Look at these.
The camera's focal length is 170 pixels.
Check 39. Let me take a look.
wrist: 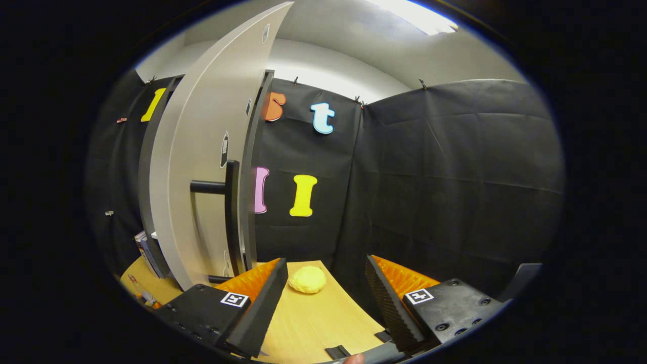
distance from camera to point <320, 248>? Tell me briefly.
1132 millimetres from the camera.
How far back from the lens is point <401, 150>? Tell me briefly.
Its depth is about 775 millimetres.
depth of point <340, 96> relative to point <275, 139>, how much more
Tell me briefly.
Estimated 159 millimetres.
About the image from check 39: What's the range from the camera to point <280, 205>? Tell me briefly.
About 976 millimetres from the camera.
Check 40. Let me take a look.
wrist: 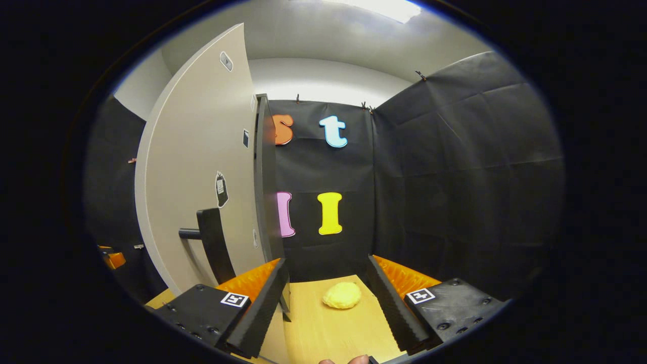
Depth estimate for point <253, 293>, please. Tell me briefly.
76 millimetres from the camera.
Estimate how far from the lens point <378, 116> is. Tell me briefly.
Point <378, 116> sits about 992 millimetres away.
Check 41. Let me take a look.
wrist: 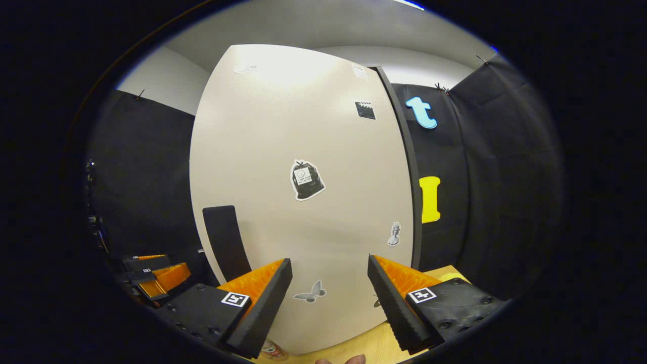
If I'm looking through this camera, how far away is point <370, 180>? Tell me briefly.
Looks like 243 millimetres.
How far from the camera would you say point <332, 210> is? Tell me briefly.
Maybe 209 millimetres.
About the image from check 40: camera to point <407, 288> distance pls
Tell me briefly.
Looks like 75 millimetres.
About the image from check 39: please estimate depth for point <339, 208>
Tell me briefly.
Roughly 1151 millimetres.
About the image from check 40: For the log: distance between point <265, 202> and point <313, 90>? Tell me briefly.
My estimate is 1298 millimetres.
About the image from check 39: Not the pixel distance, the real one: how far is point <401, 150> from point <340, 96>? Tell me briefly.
They're about 694 millimetres apart.
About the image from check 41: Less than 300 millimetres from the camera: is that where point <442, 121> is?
No
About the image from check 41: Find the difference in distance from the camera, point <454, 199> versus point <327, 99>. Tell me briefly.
By about 544 millimetres.
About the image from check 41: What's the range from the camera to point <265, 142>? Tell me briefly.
Approximately 175 millimetres.
